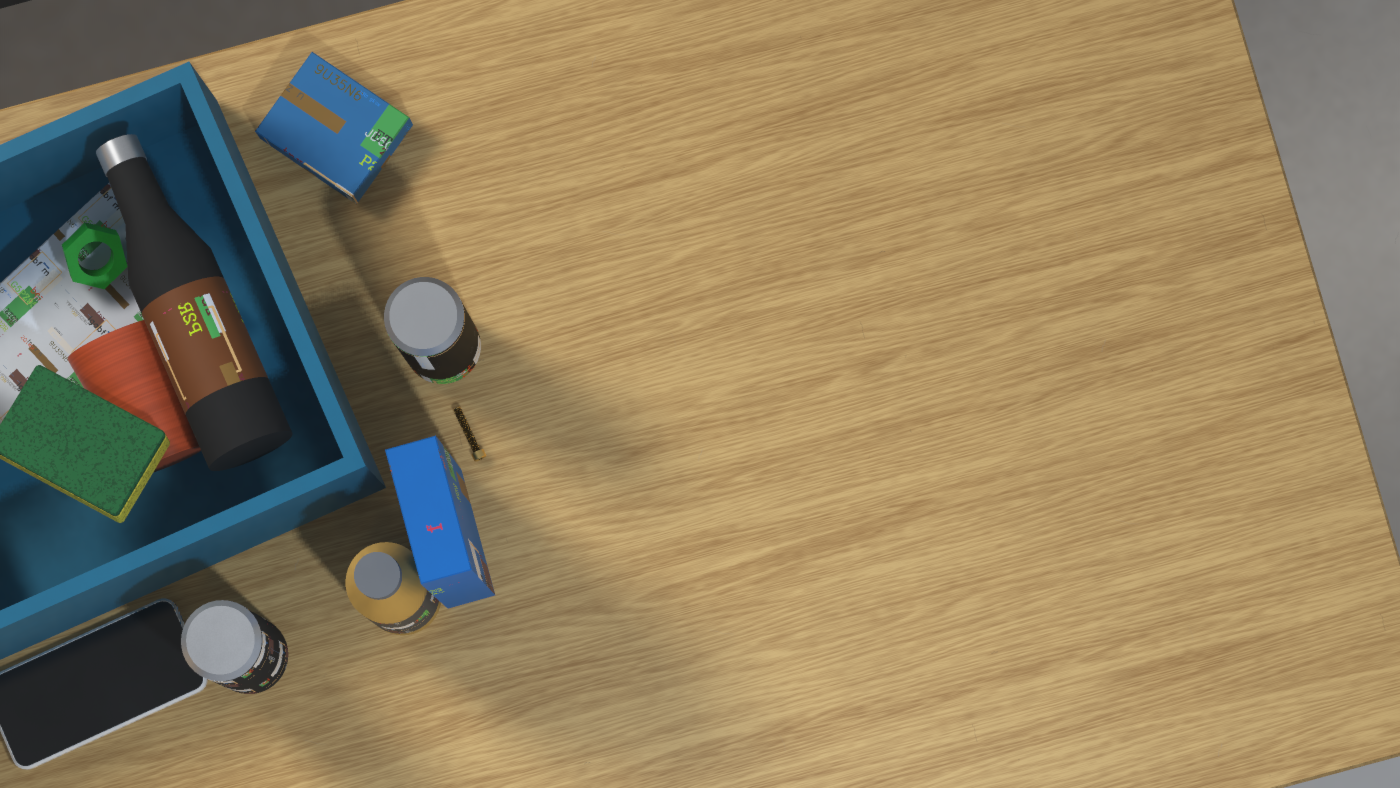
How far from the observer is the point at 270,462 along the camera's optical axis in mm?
2669

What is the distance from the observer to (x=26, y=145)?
258.7cm

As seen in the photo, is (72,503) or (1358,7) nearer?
(72,503)

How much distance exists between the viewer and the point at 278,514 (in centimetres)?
258.2

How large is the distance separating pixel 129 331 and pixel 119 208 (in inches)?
3.29

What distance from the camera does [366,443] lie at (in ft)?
8.749

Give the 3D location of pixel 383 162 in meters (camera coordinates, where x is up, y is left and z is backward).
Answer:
(0.161, 0.220, -2.691)

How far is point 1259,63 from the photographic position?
336.1cm

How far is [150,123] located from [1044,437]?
65.1 centimetres

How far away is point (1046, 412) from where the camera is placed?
265.9cm

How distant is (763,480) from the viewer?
265.9 cm

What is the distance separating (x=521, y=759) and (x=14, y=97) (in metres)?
1.031

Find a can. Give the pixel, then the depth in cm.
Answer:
(234, 647), 251.9 cm

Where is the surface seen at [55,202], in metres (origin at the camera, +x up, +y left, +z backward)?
(0.134, 0.450, -2.700)

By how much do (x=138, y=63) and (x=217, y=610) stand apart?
98.8cm

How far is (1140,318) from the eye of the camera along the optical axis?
2.666 m

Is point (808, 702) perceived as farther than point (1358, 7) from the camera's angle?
No

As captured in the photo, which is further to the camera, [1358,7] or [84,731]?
[1358,7]
